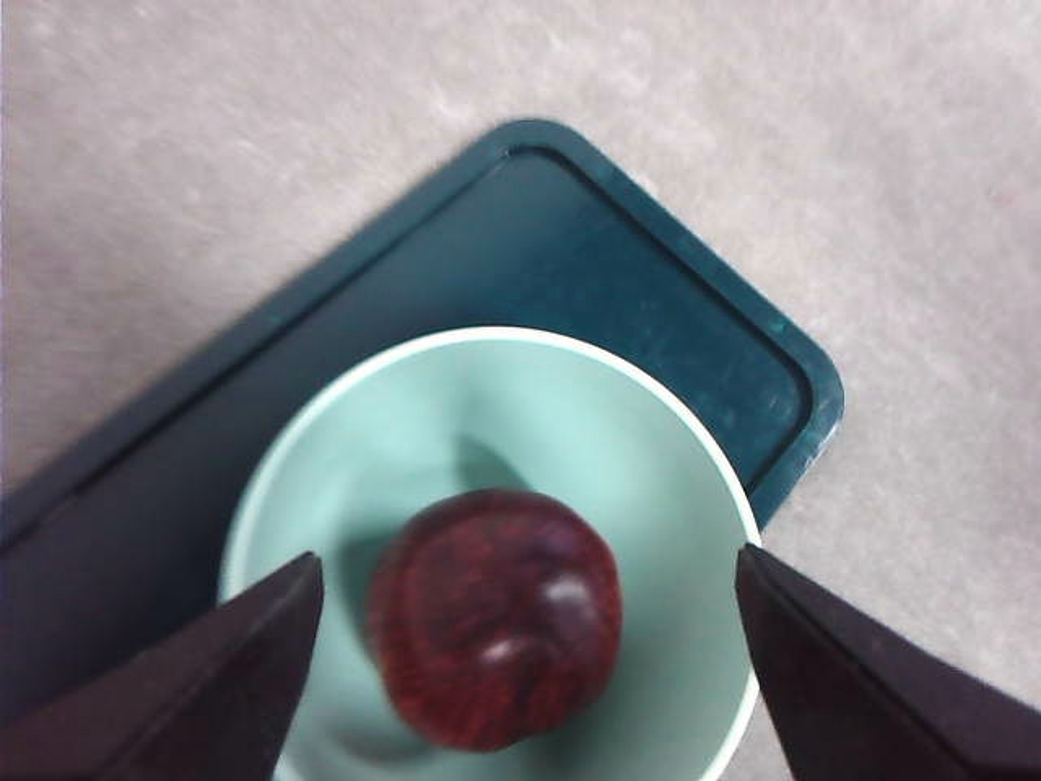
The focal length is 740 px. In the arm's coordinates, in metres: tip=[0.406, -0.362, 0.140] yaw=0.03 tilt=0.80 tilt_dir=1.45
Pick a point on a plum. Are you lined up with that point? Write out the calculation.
Plum: pixel (496, 619)
Spot straight below the gripper: (509, 608)
Gap right in the image ~ -0.002 m
Gap up in the image ~ -0.003 m
Image right, in the arm's axes = (cos(yaw), sin(yaw)) = (cos(0.03), sin(0.03)) = (1.000, 0.030)
Image up, in the arm's axes = (-sin(yaw), cos(yaw)) = (-0.030, 1.000)
Move = gap right * image right + gap up * image up = -0.002 * (1.000, 0.030) + (-0.003) * (-0.030, 1.000) = (-0.002, -0.003) m
Target = tip + move = (0.406, -0.362) + (-0.002, -0.003) = (0.404, -0.365) m
Length of the move = sqrt((-0.002)**2 + (-0.003)**2) = 0.004 m
Lined up (within 0.02 m)? 0.004 < 0.02, so yes
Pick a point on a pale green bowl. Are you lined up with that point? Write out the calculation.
Pale green bowl: pixel (651, 423)
Spot straight below the gripper: (509, 608)
Gap right in the image ~ 0.038 m
Gap up in the image ~ 0.049 m
Image right, in the arm's axes = (cos(yaw), sin(yaw)) = (cos(0.03), sin(0.03)) = (1.000, 0.030)
Image up, in the arm's axes = (-sin(yaw), cos(yaw)) = (-0.030, 1.000)
Move = gap right * image right + gap up * image up = 0.038 * (1.000, 0.030) + 0.049 * (-0.030, 1.000) = (0.037, 0.050) m
Target = tip + move = (0.406, -0.362) + (0.037, 0.050) = (0.443, -0.312) m
Length of the move = sqrt(0.037**2 + 0.050**2) = 0.062 m
Lined up (within 0.02 m)? 0.062 >= 0.02, so no
